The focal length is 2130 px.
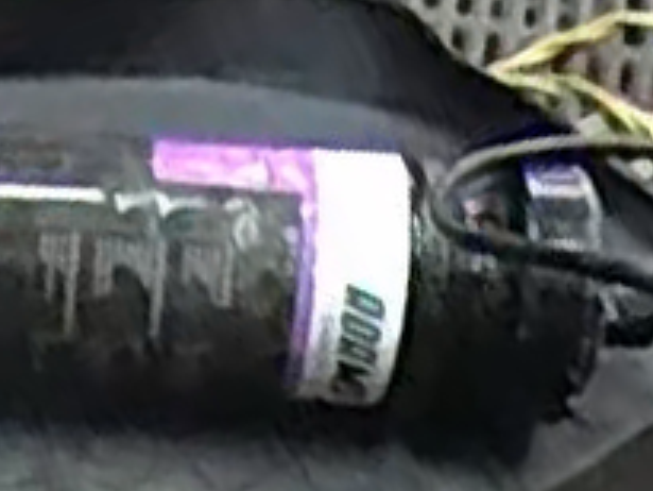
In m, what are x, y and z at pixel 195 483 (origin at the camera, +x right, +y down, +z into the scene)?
(-0.041, 0.074, 0.662)

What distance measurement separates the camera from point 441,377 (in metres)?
0.65

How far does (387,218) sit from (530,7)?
206 millimetres

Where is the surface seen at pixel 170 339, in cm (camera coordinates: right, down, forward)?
(-4.6, 2.8, 63.1)

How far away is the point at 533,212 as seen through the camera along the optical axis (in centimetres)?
66.6

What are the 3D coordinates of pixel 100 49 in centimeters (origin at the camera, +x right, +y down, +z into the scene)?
(-7.7, -6.7, 72.6)

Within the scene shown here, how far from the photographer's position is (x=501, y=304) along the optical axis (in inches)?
25.13

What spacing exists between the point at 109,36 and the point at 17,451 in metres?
0.15

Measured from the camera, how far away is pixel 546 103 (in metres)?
0.78

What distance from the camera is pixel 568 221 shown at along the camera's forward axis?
2.200ft

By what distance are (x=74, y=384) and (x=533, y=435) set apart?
0.14m

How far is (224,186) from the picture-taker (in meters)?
0.64

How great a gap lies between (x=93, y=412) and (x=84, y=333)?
0.120 feet

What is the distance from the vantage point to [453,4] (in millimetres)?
818

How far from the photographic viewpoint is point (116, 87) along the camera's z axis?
2.400ft

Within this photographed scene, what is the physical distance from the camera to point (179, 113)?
0.75 meters
